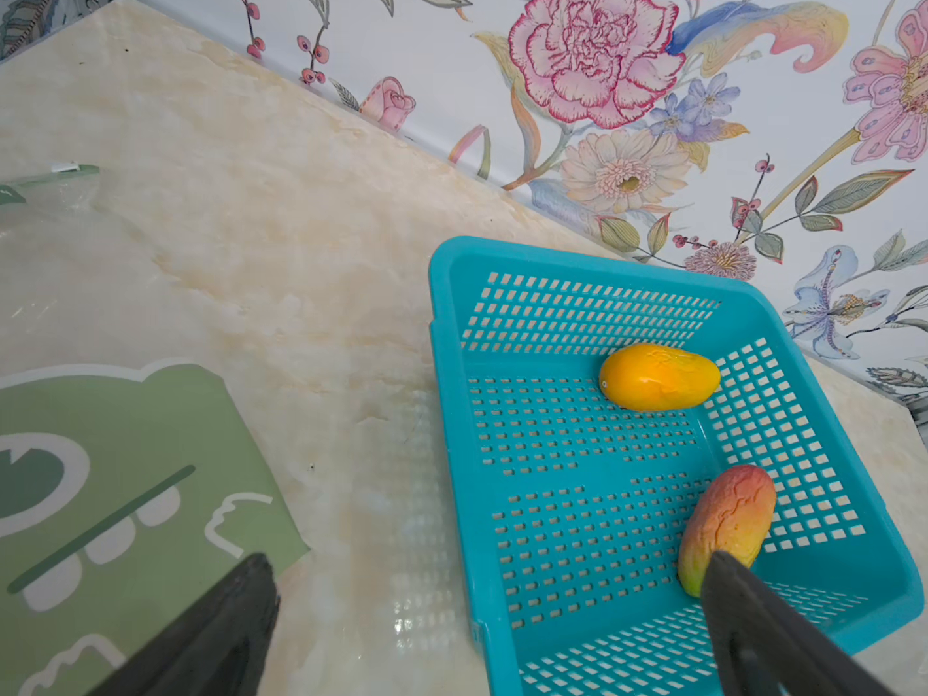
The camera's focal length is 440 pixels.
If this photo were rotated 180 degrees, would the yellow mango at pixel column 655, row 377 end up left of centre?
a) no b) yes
b)
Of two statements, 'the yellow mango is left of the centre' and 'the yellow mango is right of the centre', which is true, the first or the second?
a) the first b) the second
b)
